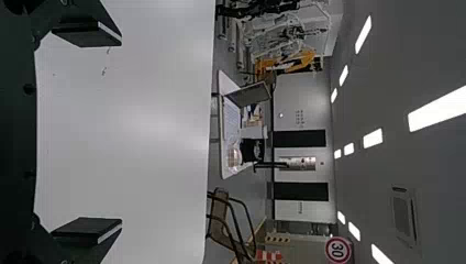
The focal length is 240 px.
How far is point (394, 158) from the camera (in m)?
4.13
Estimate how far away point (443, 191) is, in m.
2.75
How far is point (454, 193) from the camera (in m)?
2.56
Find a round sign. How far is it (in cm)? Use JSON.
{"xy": [339, 250], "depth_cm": 436.8}
